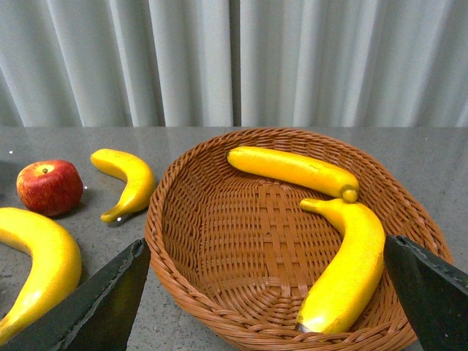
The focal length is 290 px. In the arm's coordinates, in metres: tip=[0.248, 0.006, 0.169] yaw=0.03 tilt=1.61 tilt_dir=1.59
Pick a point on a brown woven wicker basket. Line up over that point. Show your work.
Brown woven wicker basket: pixel (239, 255)
Where the gripper would land: below the picture
Error right in the picture ≈ -0.008 m
Error up in the picture ≈ 0.148 m
Picture right, in the arm's axes = (cos(yaw), sin(yaw)) = (cos(0.03), sin(0.03)) = (1.000, 0.030)
Picture up, in the arm's axes = (-sin(yaw), cos(yaw)) = (-0.030, 1.000)
Move = error right · picture right + error up · picture up = -0.008 · (1.000, 0.030) + 0.148 · (-0.030, 1.000) = (-0.012, 0.148) m
Target = tip + move = (0.248, 0.006) + (-0.012, 0.148) = (0.236, 0.154) m
Length of the move = √((-0.012)² + 0.148²) = 0.148 m
Lined up before moving (within 0.02 m)? 0.148 ≥ 0.02, so no
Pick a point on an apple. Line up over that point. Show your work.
Apple: pixel (49, 186)
Where the gripper would land: below the picture
Error right in the picture ≈ -0.233 m
Error up in the picture ≈ 0.226 m
Picture right, in the arm's axes = (cos(yaw), sin(yaw)) = (cos(0.03), sin(0.03)) = (1.000, 0.030)
Picture up, in the arm's axes = (-sin(yaw), cos(yaw)) = (-0.030, 1.000)
Move = error right · picture right + error up · picture up = -0.233 · (1.000, 0.030) + 0.226 · (-0.030, 1.000) = (-0.240, 0.219) m
Target = tip + move = (0.248, 0.006) + (-0.240, 0.219) = (0.008, 0.225) m
Length of the move = √((-0.240)² + 0.219²) = 0.325 m
Lined up before moving (within 0.02 m)? 0.325 ≥ 0.02, so no
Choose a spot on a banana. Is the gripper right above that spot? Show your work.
Banana: pixel (26, 230)
Where the gripper would land: below the picture
Error right in the picture ≈ -0.227 m
Error up in the picture ≈ 0.163 m
Picture right, in the arm's axes = (cos(yaw), sin(yaw)) = (cos(0.03), sin(0.03)) = (1.000, 0.030)
Picture up, in the arm's axes = (-sin(yaw), cos(yaw)) = (-0.030, 1.000)
Move = error right · picture right + error up · picture up = -0.227 · (1.000, 0.030) + 0.163 · (-0.030, 1.000) = (-0.232, 0.156) m
Target = tip + move = (0.248, 0.006) + (-0.232, 0.156) = (0.016, 0.162) m
Length of the move = √((-0.232)² + 0.156²) = 0.280 m
Lined up (within 0.02 m)? 0.280 ≥ 0.02, so no
